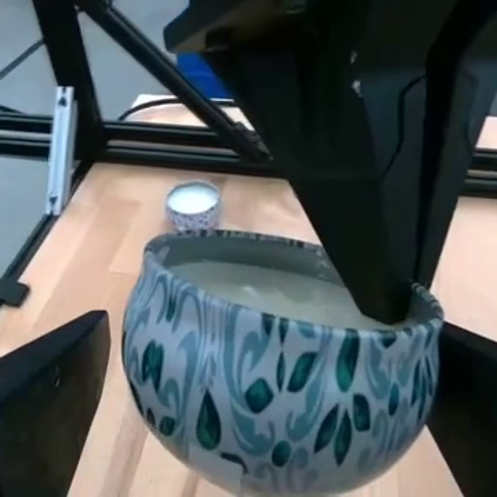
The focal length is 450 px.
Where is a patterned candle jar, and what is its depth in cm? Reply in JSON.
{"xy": [282, 387], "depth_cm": 6.3}
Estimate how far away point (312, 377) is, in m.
0.06
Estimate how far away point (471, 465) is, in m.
0.08
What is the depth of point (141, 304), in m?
0.08
